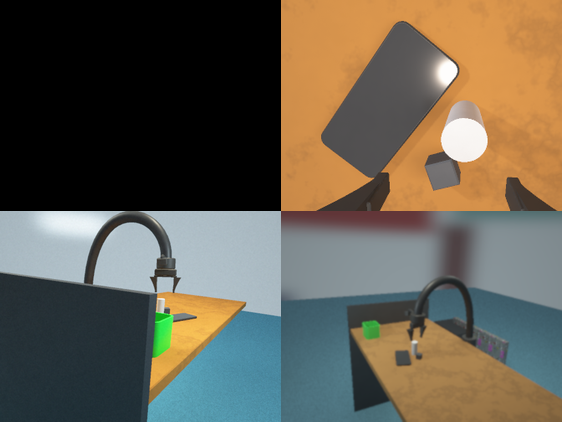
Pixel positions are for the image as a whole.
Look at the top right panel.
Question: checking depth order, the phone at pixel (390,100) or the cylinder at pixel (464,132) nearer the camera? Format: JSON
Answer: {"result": "cylinder"}

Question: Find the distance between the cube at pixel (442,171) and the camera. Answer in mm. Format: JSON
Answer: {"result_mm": 188}

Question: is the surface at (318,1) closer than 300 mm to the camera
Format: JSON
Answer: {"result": true}

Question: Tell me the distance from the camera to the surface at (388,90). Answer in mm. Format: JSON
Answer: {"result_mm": 203}

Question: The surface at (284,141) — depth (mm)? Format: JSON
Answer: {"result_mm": 248}

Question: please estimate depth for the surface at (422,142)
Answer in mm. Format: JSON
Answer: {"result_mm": 215}

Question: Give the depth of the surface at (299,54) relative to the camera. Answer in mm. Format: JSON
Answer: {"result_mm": 224}

